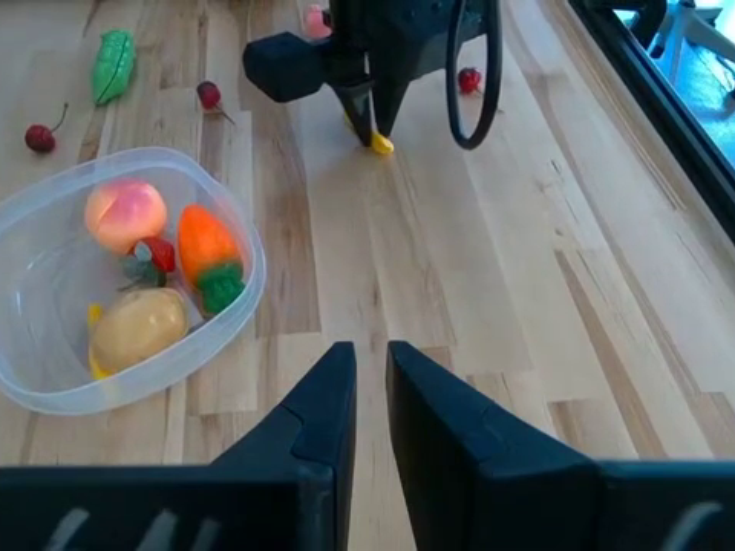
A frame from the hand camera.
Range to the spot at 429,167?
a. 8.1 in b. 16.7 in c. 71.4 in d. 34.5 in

b. 16.7 in

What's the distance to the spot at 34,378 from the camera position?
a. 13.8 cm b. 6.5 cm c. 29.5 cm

c. 29.5 cm

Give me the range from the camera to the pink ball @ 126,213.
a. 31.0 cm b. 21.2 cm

a. 31.0 cm

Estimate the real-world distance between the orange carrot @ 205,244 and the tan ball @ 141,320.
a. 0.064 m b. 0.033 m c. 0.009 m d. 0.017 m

a. 0.064 m

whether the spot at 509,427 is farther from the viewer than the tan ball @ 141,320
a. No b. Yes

a. No

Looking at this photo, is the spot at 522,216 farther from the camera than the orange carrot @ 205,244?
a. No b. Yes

b. Yes

